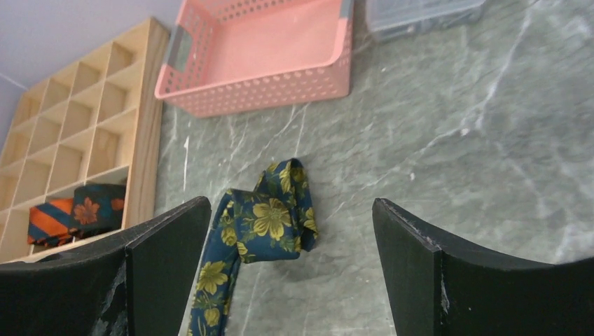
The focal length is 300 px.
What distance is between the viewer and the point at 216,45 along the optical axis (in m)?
0.558

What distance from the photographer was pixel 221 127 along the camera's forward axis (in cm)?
49.0

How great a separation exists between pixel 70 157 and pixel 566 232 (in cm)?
78.6

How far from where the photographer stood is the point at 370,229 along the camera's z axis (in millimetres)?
339

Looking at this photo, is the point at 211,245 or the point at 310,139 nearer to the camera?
the point at 211,245

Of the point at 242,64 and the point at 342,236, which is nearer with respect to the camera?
the point at 342,236

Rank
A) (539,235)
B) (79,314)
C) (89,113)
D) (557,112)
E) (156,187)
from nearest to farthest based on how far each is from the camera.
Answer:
1. (79,314)
2. (539,235)
3. (557,112)
4. (156,187)
5. (89,113)

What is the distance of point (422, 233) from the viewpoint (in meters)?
0.094

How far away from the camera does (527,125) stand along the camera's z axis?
30.9 centimetres

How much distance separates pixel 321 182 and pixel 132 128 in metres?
0.411

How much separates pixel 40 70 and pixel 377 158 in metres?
0.851

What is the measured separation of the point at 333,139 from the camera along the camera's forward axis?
15.63 inches

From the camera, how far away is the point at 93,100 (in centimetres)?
65.1

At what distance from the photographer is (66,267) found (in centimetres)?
6.3

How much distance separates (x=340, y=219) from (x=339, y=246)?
0.031 meters

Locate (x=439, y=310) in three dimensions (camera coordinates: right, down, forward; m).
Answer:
(0.035, 0.036, 0.076)

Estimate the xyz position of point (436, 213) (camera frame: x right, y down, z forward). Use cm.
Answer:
(14.0, 4.9, 31.7)

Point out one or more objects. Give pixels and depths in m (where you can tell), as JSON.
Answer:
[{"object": "soft flowered tie", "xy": [270, 224]}, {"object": "gray stone counter", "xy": [434, 161], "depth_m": 0.335}]
